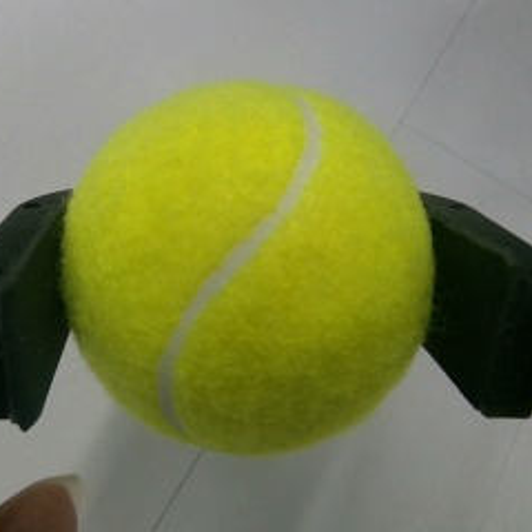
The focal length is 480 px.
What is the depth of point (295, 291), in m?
0.074
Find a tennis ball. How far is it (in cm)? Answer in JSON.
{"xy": [249, 267], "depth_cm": 7.3}
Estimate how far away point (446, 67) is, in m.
0.225
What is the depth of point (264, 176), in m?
0.075
